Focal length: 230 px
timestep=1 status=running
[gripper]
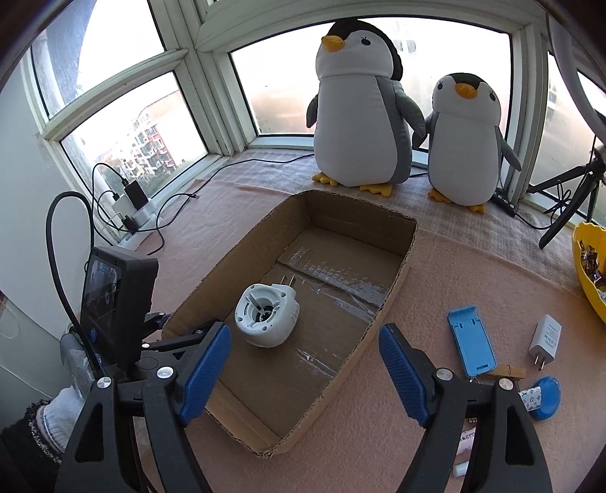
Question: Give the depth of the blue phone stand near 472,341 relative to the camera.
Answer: The blue phone stand near 472,341 sits 18.2 cm from the camera.

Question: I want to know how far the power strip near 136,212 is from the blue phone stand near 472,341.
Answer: Taking depth into account, the power strip near 136,212 and the blue phone stand near 472,341 are 64.7 cm apart.

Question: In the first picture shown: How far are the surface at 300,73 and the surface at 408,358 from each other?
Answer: The distance separating the surface at 300,73 and the surface at 408,358 is roughly 55.9 cm.

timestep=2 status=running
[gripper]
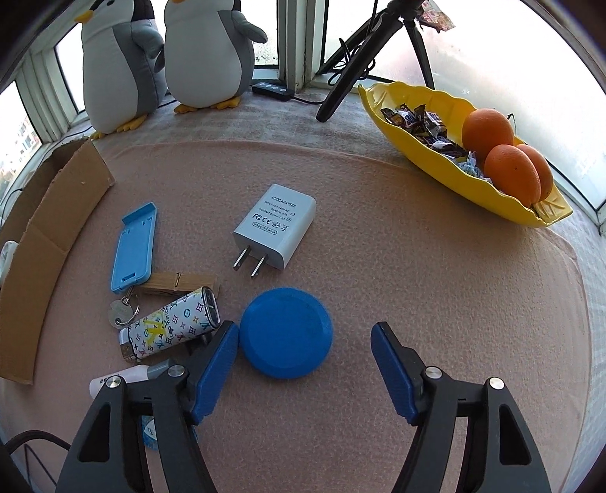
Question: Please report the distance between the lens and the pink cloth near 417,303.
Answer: Along the camera's viewing axis, the pink cloth near 417,303 is 14.0 cm out.

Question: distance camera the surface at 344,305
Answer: The surface at 344,305 lies at roughly 13.9 cm from the camera.

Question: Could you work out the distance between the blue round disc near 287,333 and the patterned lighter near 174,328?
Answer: The distance separating the blue round disc near 287,333 and the patterned lighter near 174,328 is roughly 5.8 cm.

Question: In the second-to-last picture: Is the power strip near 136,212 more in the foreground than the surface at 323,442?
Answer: no

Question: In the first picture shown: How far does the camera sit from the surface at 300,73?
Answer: Seen from the camera, the surface at 300,73 lies at a depth of 39.5 cm.

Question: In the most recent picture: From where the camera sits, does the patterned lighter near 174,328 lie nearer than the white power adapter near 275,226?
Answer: yes

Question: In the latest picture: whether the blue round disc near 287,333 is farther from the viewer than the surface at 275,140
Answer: no

